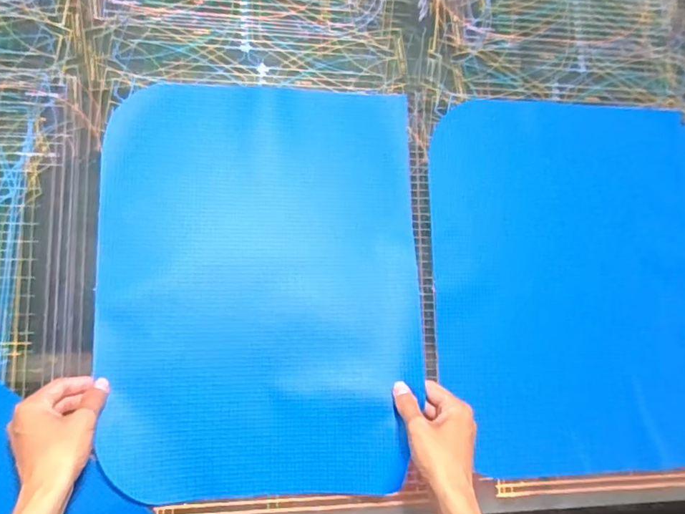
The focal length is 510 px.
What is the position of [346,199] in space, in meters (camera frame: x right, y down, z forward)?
(0.004, -0.071, 0.638)

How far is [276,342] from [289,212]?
0.518 ft

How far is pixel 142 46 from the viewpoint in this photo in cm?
59.6

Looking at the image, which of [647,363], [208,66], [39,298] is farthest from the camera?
[647,363]

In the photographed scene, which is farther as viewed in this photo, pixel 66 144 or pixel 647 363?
pixel 647 363

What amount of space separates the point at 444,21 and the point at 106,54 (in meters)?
0.44

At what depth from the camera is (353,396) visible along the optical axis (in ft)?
1.94

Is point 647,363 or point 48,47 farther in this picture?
point 647,363

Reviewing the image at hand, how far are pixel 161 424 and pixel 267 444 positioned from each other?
0.393 ft

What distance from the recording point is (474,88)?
697 mm

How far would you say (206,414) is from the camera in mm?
560

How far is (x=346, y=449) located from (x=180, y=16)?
0.55 m

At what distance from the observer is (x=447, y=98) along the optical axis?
685 mm

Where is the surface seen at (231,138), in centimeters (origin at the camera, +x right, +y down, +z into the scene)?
(-13.6, -14.4, 61.4)

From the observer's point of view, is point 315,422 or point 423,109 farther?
point 423,109

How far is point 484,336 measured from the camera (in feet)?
2.34

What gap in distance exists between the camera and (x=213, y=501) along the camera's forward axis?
55.7cm

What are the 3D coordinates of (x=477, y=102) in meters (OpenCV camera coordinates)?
(0.177, -0.204, 0.696)

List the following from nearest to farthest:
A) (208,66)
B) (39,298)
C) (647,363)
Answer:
(39,298) → (208,66) → (647,363)

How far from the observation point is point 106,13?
1.942ft

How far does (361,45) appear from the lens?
2.181 ft

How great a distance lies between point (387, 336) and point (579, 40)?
1.660 ft

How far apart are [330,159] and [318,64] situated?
125mm
